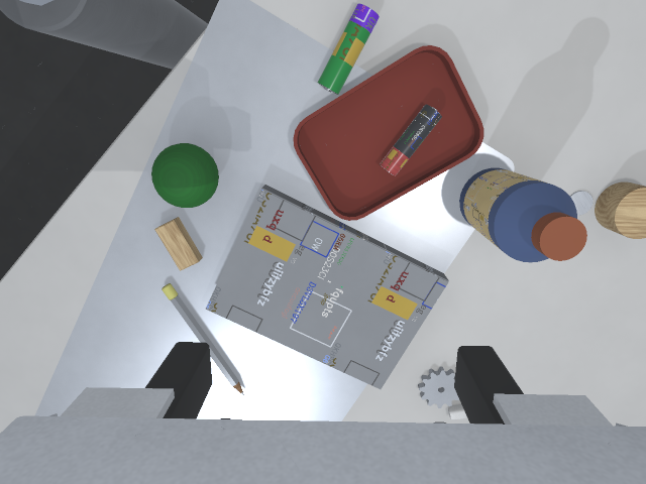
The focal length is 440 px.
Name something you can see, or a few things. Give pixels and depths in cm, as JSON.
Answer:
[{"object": "block", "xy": [179, 243], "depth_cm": 41.8}, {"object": "bottle", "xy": [523, 216], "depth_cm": 30.4}, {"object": "ball", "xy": [185, 175], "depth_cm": 36.0}, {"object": "battery", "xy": [411, 139], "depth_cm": 37.9}, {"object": "tray", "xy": [374, 126], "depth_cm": 39.5}, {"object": "pencil", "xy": [201, 336], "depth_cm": 45.1}]

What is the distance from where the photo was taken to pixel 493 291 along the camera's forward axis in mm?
439

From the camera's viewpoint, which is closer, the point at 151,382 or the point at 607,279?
the point at 151,382

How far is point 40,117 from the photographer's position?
1075mm

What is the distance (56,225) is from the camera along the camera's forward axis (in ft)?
1.421

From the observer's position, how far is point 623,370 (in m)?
0.460

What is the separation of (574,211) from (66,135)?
1.151m

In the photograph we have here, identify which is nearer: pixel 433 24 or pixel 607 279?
pixel 433 24

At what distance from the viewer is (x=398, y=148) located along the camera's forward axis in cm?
38.3

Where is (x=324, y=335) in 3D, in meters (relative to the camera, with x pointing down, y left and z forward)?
(0.093, -0.002, 0.433)

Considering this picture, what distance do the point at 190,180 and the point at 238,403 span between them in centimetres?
26.2

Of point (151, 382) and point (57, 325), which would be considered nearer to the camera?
point (151, 382)

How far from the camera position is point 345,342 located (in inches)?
17.12

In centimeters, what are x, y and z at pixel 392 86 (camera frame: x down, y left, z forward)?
(-13.7, -6.1, 38.5)

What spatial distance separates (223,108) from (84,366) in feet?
1.047

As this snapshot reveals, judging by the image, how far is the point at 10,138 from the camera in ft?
3.581

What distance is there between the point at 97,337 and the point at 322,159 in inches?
12.03

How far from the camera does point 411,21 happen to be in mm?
373
